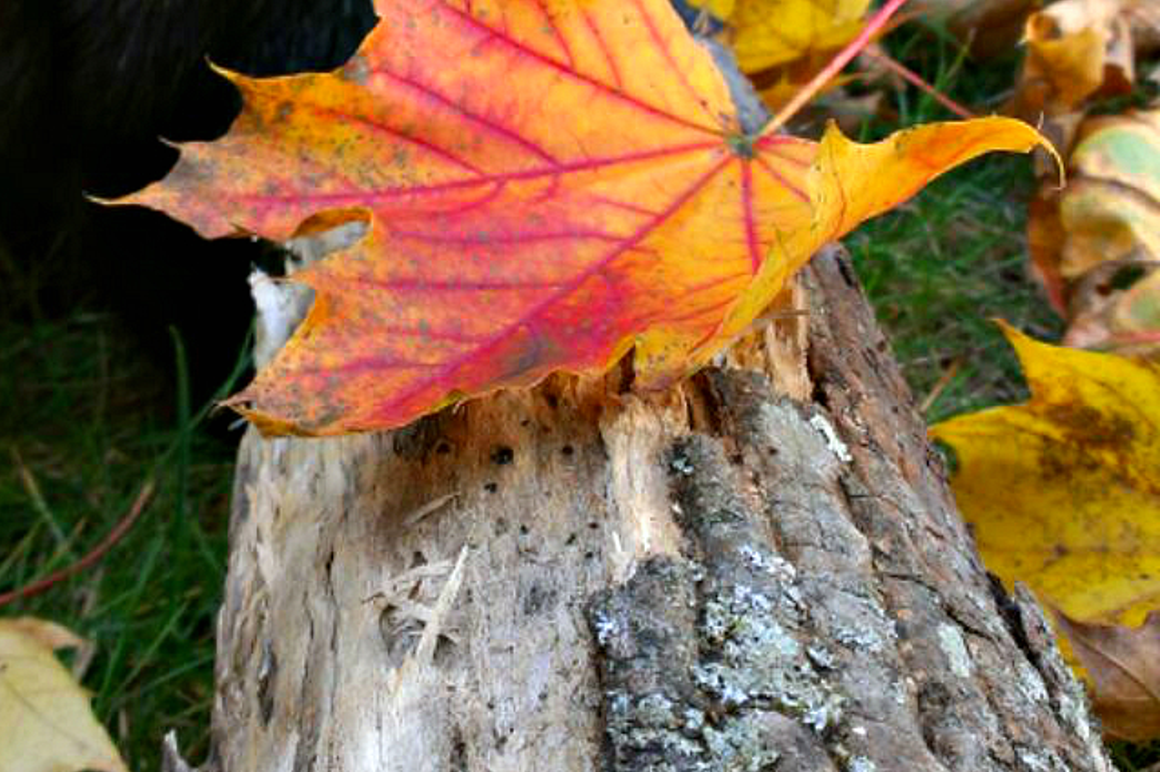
please estimate depth for the maple leaf at pixel 527,188
Answer: 0.401m
If you measured straight from the maple leaf at pixel 527,188 to the spot at pixel 702,255 with a ruler, what would you get?
Answer: 0.029m
From the viewpoint of this shot, is the spot at pixel 142,556 under 0.23m away? True or false?
Answer: false
If you stretched a string from the spot at pixel 142,556 straight to the spot at pixel 396,117, how long would it be?
Answer: 0.137m
I'd like the distance from the camera to the spot at pixel 35,472.
Answer: 0.528m
